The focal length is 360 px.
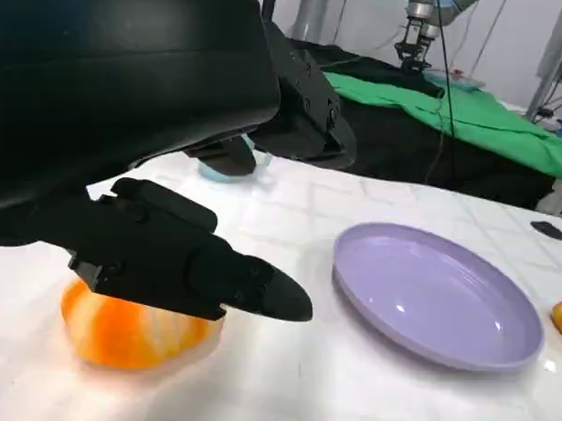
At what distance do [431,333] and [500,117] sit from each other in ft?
2.89

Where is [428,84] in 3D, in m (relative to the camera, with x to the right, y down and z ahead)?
(0.456, -0.393, 1.104)

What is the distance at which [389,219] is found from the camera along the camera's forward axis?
1.672 feet

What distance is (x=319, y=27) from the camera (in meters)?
1.85

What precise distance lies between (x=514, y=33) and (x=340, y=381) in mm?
2229

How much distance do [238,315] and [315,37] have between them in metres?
1.86

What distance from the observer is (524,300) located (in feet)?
1.15

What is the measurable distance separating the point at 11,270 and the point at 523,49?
7.729 ft

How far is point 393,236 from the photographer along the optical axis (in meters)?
0.42

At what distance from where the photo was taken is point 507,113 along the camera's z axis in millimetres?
1049

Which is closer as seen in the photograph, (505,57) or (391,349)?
(391,349)

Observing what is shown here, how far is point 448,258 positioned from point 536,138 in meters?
0.59

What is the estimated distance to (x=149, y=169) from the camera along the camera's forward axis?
482 millimetres

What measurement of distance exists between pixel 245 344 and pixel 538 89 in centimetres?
147.4

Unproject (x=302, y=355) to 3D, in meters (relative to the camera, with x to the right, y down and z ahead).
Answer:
(0.016, 0.109, 0.268)

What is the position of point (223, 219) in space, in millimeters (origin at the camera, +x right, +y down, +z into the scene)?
(-65, 10, 412)

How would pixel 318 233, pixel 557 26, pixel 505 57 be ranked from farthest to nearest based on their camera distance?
pixel 505 57, pixel 557 26, pixel 318 233

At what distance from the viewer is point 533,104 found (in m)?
1.27

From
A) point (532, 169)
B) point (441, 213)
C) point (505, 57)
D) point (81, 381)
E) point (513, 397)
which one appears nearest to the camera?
point (81, 381)

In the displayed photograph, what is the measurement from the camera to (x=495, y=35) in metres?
1.84

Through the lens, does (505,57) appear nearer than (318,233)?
No

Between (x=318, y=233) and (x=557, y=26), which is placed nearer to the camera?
(x=318, y=233)

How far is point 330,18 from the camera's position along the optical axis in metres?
1.88
